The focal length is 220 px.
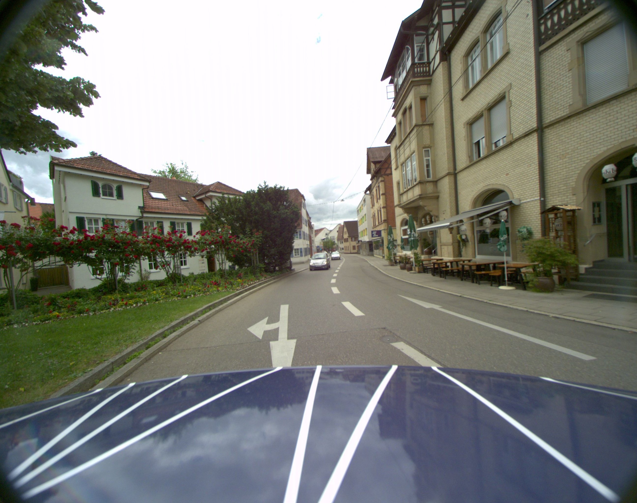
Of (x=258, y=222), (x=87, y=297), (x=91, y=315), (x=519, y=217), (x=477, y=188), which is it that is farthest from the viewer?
(x=258, y=222)

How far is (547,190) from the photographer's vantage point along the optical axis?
24.2 ft

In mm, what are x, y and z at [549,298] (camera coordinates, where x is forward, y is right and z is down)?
(6342, 6500, 1258)

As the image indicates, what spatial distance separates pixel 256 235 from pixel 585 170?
1334cm

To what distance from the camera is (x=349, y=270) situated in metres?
18.9

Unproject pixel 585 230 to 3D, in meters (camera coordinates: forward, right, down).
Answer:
(6.65, 7.89, -0.70)

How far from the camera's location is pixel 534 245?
6.63 m

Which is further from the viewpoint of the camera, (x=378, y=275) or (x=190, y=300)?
(x=378, y=275)

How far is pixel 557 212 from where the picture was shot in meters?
7.01

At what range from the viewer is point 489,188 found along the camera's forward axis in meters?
9.68

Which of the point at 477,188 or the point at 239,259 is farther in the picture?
the point at 239,259

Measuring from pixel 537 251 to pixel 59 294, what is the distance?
26.1 meters

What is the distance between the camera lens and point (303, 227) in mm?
36353

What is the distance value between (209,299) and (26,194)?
2070cm

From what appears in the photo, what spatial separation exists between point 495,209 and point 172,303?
1210 centimetres

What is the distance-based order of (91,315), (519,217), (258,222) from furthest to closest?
(258,222)
(519,217)
(91,315)

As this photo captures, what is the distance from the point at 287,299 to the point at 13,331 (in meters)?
6.68

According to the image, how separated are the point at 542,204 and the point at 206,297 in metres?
11.9

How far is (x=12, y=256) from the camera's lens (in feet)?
20.8

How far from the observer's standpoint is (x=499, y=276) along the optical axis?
858 centimetres

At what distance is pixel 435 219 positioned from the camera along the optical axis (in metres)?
13.9

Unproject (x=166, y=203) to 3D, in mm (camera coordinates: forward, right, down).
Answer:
(19091, -13120, -4257)

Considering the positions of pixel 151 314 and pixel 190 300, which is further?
pixel 190 300
